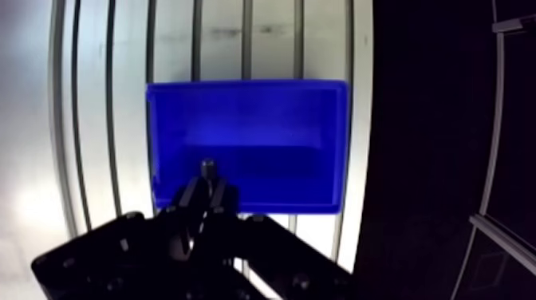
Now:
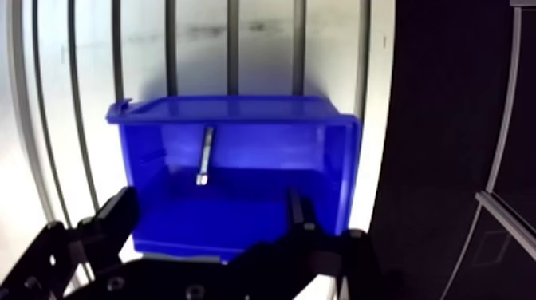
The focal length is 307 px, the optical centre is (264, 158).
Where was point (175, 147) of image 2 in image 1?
[196, 128]
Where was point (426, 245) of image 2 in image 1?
[423, 271]
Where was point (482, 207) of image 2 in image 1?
[477, 229]
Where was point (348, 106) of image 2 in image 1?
hidden
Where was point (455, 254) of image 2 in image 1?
[452, 278]
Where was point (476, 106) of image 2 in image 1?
[464, 131]
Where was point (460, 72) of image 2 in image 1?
[447, 99]
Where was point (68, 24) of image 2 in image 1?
[107, 24]
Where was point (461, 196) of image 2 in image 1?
[453, 222]
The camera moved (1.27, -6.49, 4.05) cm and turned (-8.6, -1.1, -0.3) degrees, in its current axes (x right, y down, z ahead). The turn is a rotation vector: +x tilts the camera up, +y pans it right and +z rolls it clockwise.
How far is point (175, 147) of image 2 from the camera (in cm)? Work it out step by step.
Same point in image 1: (196, 128)
Lens distortion: small
Without the rotation = (196, 128) rotated by (8.6, 1.1, 0.3) degrees = (201, 80)
Parallax in y = 80 - 147 = -67 px
Pixels from centre = 80 - 158 = -78 px
Depth = (focal length · move down - pixels from centre · move ahead) / parallax = (307 · (-6.49) - (-78) · 4.05) / (-67) = (-1992.43 - (-315.9)) / (-67) = -1676.53 / (-67) = 25.0 cm
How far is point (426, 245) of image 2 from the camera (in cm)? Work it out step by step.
Same point in image 1: (423, 271)
Lens distortion: too large to triangulate
Depth by eye ≈ 137.0 cm
